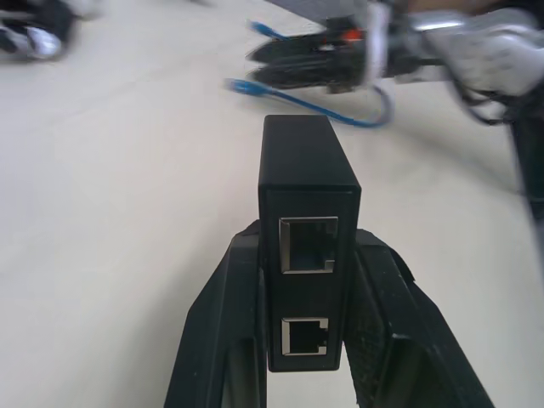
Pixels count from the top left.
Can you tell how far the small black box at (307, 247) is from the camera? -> Maybe 2.8 in.
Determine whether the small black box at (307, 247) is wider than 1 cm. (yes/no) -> yes
